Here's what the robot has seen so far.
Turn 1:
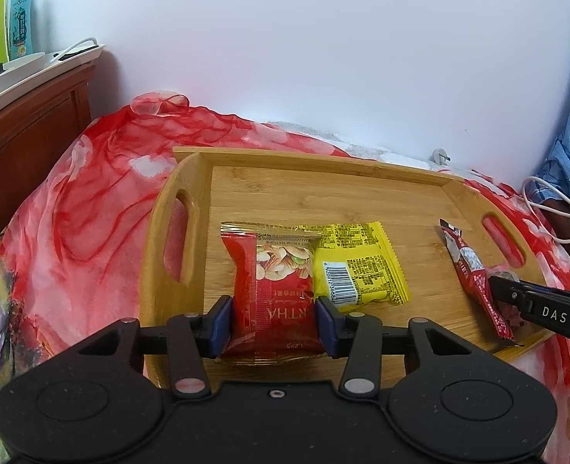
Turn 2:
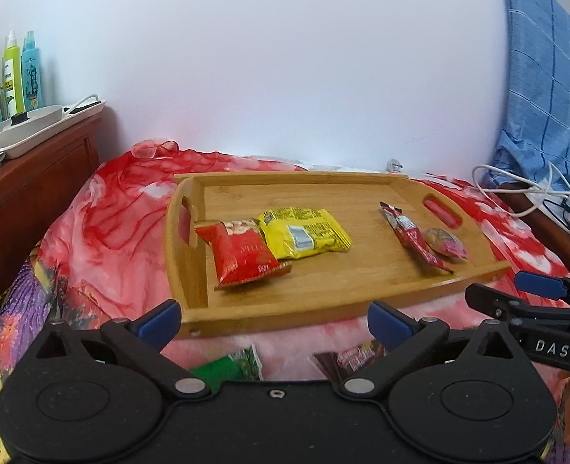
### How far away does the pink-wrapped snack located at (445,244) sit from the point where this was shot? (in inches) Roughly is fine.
Roughly 11 inches.

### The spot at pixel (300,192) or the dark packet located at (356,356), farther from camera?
The spot at pixel (300,192), it's more distant.

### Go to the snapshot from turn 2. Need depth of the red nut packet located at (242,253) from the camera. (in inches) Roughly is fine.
Depth: 9 inches.

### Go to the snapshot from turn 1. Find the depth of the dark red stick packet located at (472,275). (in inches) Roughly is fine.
8 inches from the camera.

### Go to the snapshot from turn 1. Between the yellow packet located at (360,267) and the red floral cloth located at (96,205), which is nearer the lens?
Should be the yellow packet.

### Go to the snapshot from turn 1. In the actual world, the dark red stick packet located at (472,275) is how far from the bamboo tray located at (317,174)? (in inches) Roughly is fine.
7 inches

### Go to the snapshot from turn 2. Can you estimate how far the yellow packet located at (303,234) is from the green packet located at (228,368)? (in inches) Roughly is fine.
About 6 inches apart.

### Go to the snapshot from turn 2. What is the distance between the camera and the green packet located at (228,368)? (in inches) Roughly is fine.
About 6 inches.

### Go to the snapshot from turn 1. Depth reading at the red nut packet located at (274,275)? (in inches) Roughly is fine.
6 inches.

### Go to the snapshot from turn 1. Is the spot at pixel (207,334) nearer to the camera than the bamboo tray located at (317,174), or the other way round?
Pretty sure it's the spot at pixel (207,334).

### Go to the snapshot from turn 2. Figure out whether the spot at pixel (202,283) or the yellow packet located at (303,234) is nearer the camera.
The spot at pixel (202,283) is closest.

